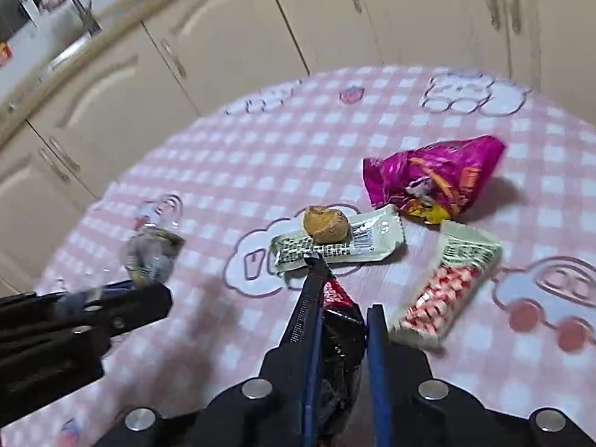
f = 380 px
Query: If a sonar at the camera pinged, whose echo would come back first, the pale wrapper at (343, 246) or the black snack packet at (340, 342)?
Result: The black snack packet.
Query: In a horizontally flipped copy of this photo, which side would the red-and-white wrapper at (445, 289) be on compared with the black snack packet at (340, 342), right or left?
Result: Left.
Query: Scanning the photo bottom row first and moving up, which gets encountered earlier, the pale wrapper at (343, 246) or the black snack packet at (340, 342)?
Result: The black snack packet.
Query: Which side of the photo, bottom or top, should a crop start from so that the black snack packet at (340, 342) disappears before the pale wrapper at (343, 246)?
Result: Bottom.
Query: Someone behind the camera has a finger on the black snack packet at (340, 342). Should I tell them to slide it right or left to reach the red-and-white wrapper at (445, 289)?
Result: Right.
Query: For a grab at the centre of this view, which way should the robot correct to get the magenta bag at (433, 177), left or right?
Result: Right.
